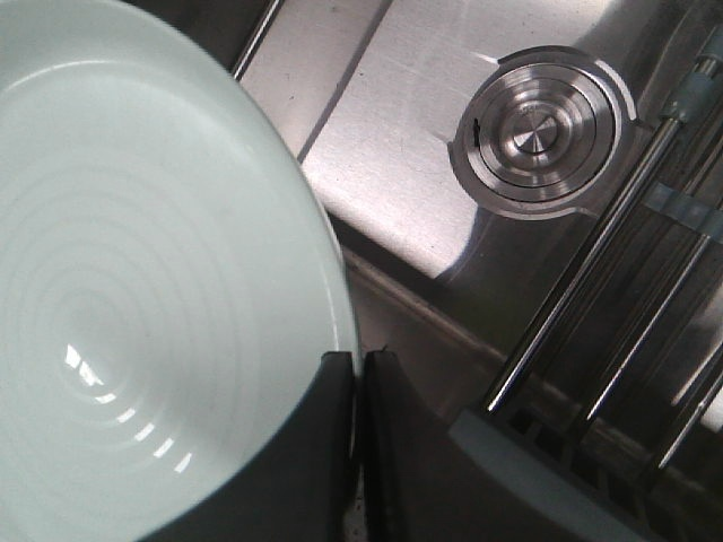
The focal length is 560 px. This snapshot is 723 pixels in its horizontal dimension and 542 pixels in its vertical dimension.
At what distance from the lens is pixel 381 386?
0.323 feet

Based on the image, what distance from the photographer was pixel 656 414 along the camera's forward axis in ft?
1.287

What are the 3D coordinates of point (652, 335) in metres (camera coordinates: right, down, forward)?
(0.204, 0.059, 0.398)

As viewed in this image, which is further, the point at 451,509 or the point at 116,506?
the point at 116,506

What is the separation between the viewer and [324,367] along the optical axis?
4.16 inches

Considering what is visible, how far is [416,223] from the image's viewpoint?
47.9 centimetres

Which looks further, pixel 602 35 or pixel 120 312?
pixel 602 35

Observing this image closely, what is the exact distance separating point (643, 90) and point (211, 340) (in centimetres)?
39.8

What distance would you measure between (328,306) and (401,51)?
411mm

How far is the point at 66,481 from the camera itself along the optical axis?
0.155 meters

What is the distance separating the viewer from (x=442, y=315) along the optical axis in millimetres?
461

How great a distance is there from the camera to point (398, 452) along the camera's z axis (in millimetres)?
79

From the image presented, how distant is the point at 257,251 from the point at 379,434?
6.1 centimetres

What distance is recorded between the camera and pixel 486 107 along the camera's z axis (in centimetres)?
46.2

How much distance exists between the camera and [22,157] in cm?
15.5

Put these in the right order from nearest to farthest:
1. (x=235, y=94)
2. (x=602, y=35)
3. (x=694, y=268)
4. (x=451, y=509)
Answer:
1. (x=451, y=509)
2. (x=235, y=94)
3. (x=694, y=268)
4. (x=602, y=35)

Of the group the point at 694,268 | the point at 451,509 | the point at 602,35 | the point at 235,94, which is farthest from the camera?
the point at 602,35

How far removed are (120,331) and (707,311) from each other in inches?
14.87

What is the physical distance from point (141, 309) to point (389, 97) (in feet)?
1.267

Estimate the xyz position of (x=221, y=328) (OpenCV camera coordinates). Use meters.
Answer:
(-0.034, 0.019, 0.137)

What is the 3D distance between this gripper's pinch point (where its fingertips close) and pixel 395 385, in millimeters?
23

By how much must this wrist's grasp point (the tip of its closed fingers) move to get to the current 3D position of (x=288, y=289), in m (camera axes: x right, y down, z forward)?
(-0.017, -0.021, 0.010)

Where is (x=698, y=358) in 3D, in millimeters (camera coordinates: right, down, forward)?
(228, 73, 383)

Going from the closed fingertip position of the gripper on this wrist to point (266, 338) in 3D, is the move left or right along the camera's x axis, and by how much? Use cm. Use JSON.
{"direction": "left", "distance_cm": 2.3}

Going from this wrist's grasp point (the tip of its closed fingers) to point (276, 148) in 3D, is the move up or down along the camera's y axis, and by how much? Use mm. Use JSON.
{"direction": "up", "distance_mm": 54}

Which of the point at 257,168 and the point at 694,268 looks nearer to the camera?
the point at 257,168
